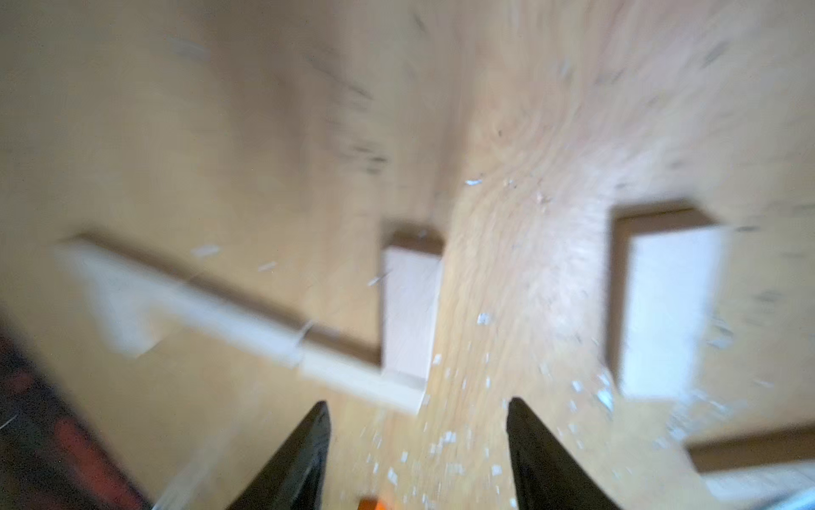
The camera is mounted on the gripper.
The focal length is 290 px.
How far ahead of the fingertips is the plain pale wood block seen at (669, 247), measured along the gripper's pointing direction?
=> Roughly 0.042 m
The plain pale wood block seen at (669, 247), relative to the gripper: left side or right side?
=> Right
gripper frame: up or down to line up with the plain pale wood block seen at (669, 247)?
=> Up
